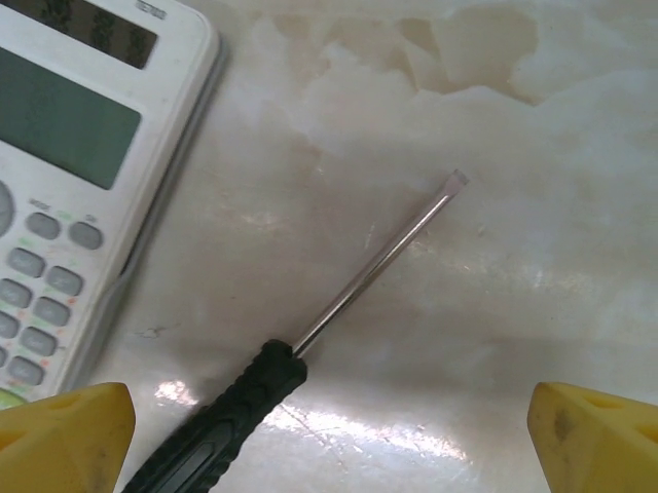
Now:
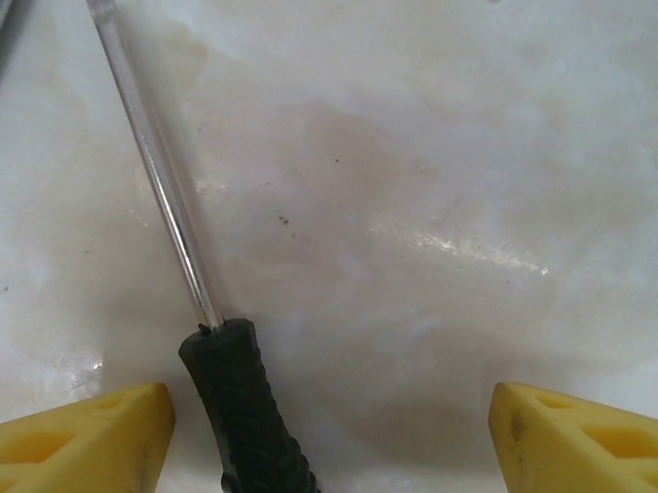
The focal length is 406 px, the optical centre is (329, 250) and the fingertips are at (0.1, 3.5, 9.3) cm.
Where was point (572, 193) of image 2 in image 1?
[603, 248]
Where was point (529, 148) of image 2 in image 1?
[566, 214]
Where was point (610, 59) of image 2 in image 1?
[629, 143]
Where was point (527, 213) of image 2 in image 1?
[567, 264]
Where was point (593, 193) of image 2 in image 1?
[621, 247]
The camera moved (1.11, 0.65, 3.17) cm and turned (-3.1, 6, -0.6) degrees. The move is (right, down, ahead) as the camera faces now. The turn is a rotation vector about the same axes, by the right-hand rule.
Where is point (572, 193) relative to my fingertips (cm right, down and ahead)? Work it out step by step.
In image 1: (603, 248)
Lens distortion: small
Corrected for the turn = (603, 248) rotated by (3.1, -6, 0.6) degrees = (545, 229)
Shift in y = 229 - 193 = 36 px
Pixels from centre = 229 - 250 = -21 px
Depth = (focal length · move down - pixels from centre · move ahead) / shift = (406 · 0.65 - (-21) · 3.17) / 36 = (263.9 - (-66.57)) / 36 = 330.47 / 36 = 9.2 cm
Right of the camera = (x - centre x) · depth / focal length = (572 - 329) · 9.2 / 406 = 5.5 cm
Down from the camera = (y - centre y) · depth / focal length = (193 - 250) · 9.2 / 406 = -1.3 cm
From the fingertips = (right, down, depth) - fingertips = (5.5, -1.3, 9.2) - (0.1, 3.5, 9.3) = (5.4, -4.8, -0.1) cm
If I closed now, would that point be between the fingertips? no
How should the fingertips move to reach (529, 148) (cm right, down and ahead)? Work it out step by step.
In image 1: (566, 214)
Lens distortion: small
Corrected for the turn = (566, 214) rotated by (3.1, -6, 0.6) degrees = (514, 196)
Shift in y = 196 - 148 = 48 px
Pixels from centre = 196 - 250 = -54 px
Depth = (focal length · move down - pixels from centre · move ahead) / shift = (406 · 0.65 - (-54) · 3.17) / 48 = (263.9 - (-171.18)) / 48 = 435.08 / 48 = 9.1 cm
Right of the camera = (x - centre x) · depth / focal length = (529 - 329) · 9.1 / 406 = 4.5 cm
Down from the camera = (y - centre y) · depth / focal length = (148 - 250) · 9.1 / 406 = -2.3 cm
From the fingertips = (right, down, depth) - fingertips = (4.5, -2.3, 9.1) - (0.1, 3.5, 9.3) = (4.4, -5.8, -0.2) cm
If I closed now, would that point be between the fingertips? no
